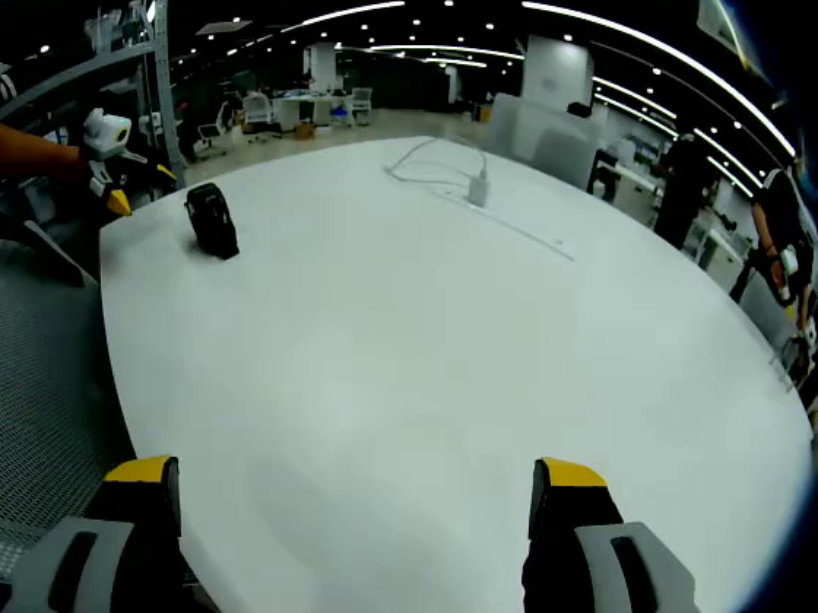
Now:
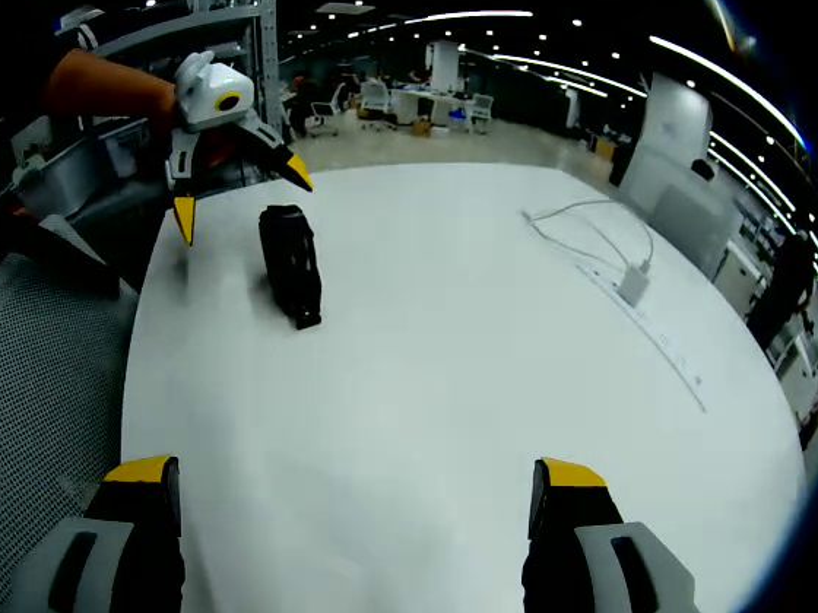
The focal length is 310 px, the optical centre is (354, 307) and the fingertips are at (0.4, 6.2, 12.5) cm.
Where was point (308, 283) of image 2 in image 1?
[227, 231]
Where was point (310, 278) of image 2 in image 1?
[227, 227]
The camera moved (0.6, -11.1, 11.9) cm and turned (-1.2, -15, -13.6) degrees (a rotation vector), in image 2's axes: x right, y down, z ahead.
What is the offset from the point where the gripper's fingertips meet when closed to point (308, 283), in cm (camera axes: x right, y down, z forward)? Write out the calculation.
In image 1: (227, 231)
Lens distortion: too large to triangulate
Depth by eye ≈ 26.9 cm
Right of the camera = (x − centre x) × depth / focal length = (308 − 354) × 26.9 / 310 = -4.0 cm
Down from the camera = (y − centre y) × depth / focal length = (283 − 307) × 26.9 / 310 = -2.1 cm
Offset = (right, down, depth) − fingertips = (-4.0, -2.1, 26.9) − (0.4, 6.2, 12.5) = (-4.4, -8.3, 14.4) cm
If I closed now, would that point be between the fingertips? no
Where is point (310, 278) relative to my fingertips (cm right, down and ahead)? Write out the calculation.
In image 1: (227, 227)
Lens distortion: too large to triangulate
Depth by eye ≈ 27.0 cm
Right of the camera = (x − centre x) × depth / focal length = (310 − 354) × 27.0 / 310 = -3.8 cm
Down from the camera = (y − centre y) × depth / focal length = (278 − 307) × 27.0 / 310 = -2.5 cm
Offset = (right, down, depth) − fingertips = (-3.8, -2.5, 27.0) − (0.4, 6.2, 12.5) = (-4.2, -8.7, 14.5) cm
If I closed now, would that point be between the fingertips? no
